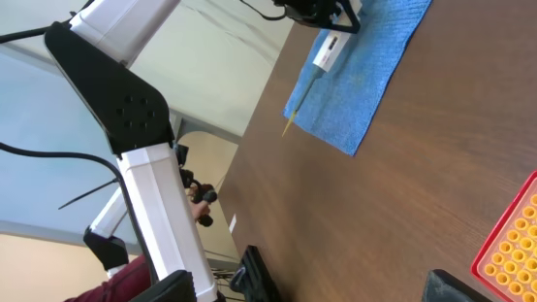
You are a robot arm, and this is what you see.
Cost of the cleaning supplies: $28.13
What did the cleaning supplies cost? $28.13
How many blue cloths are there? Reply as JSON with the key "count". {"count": 1}
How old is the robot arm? Can't tell from the photo.
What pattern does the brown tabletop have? The brown tabletop has a fine wood-grain pattern.
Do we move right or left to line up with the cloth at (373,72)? Right.
